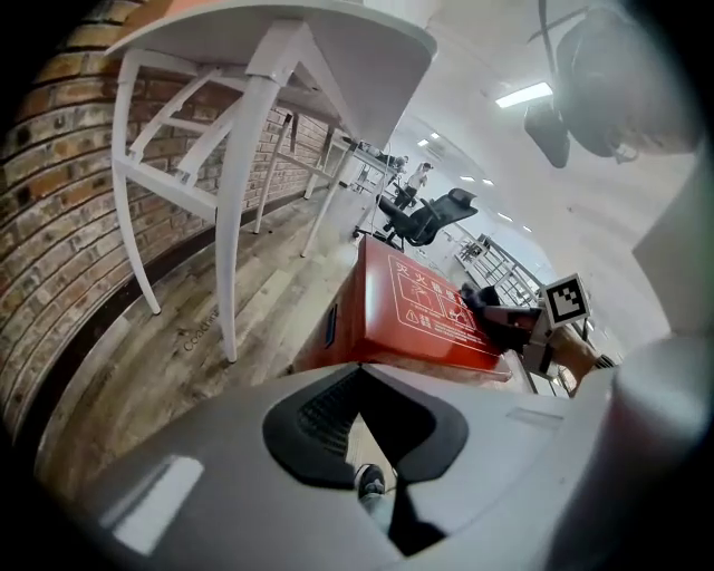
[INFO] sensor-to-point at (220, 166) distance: 531 millimeters.
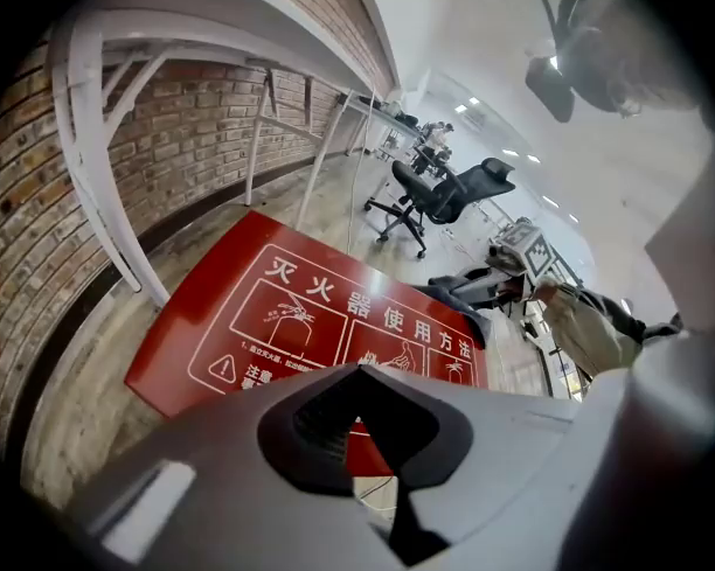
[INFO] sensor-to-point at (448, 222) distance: 1247 millimeters.
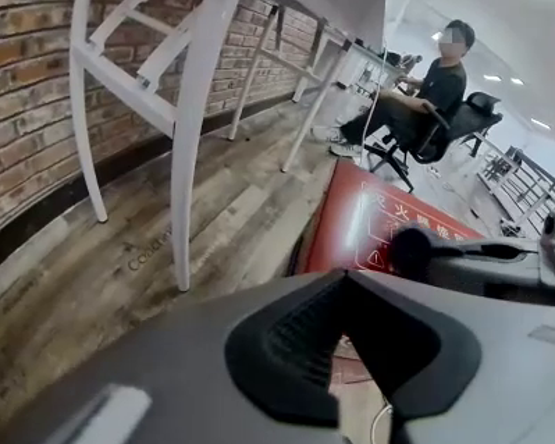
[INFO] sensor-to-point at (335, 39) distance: 1335 millimeters.
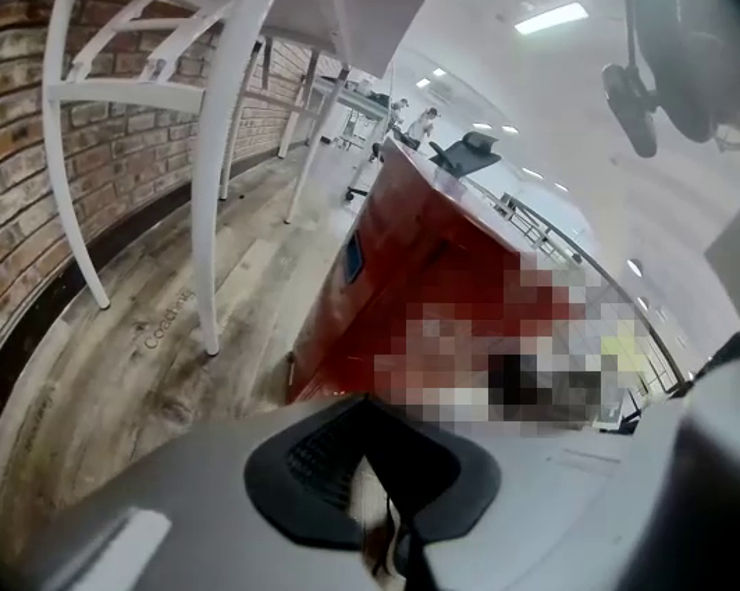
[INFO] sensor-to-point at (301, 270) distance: 791 millimeters.
